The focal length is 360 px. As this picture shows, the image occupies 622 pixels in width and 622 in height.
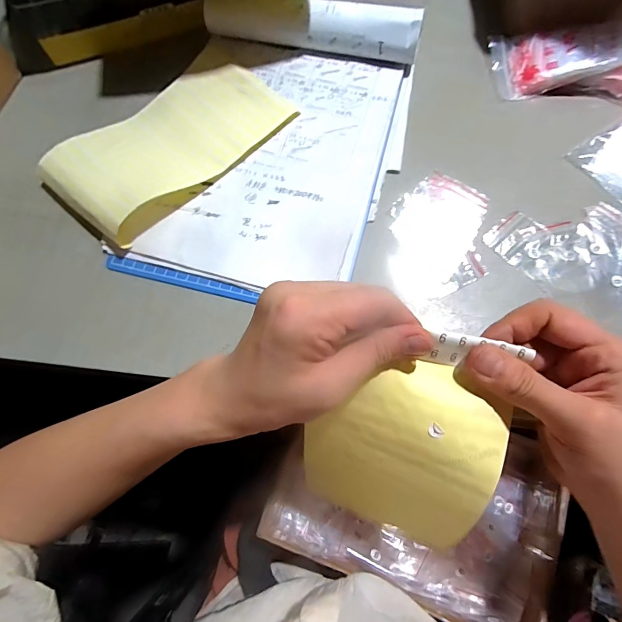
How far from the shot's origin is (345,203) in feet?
1.08

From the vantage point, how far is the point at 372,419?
8.49 inches

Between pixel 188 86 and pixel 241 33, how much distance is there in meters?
0.08

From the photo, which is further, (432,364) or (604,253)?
(604,253)

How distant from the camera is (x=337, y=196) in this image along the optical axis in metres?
0.33

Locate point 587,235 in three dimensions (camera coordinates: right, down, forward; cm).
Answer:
(24.3, -6.5, 30.5)

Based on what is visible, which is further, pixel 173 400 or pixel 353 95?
pixel 353 95

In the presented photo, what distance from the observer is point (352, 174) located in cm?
33.8

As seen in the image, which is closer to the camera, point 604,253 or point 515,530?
point 604,253

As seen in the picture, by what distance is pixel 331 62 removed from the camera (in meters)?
0.38

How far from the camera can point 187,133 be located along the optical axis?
0.36m

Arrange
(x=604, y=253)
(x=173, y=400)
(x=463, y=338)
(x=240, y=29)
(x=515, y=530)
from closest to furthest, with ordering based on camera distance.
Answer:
(x=463, y=338)
(x=173, y=400)
(x=604, y=253)
(x=515, y=530)
(x=240, y=29)

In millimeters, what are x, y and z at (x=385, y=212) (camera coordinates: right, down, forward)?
(70, -89, 331)

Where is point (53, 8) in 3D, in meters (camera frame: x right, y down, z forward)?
(-0.244, -0.287, 0.376)

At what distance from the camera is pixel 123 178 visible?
322 millimetres

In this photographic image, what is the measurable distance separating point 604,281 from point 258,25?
1.348 ft

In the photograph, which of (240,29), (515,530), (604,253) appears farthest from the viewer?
(240,29)

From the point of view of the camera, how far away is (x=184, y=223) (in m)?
0.33

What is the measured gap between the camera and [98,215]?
0.32m

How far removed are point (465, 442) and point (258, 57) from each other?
417 millimetres

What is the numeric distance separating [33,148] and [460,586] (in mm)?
596
